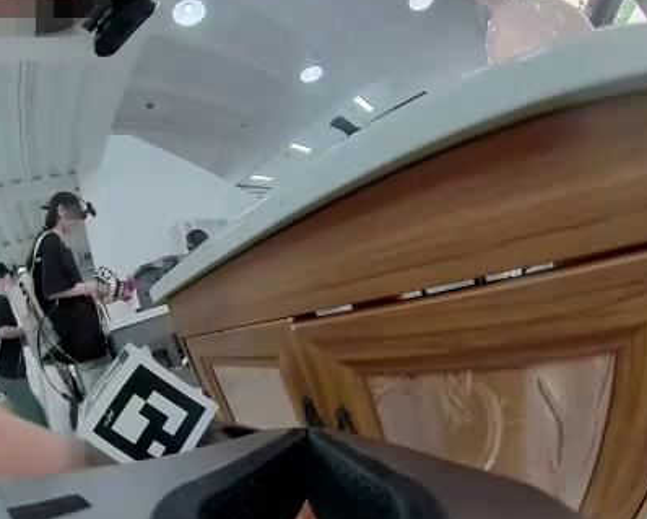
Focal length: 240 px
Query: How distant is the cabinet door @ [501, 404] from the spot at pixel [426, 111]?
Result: 7.0in.
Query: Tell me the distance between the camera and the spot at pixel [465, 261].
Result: 5.2in.
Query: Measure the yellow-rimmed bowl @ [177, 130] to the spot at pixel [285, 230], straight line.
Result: I can't see the yellow-rimmed bowl here.
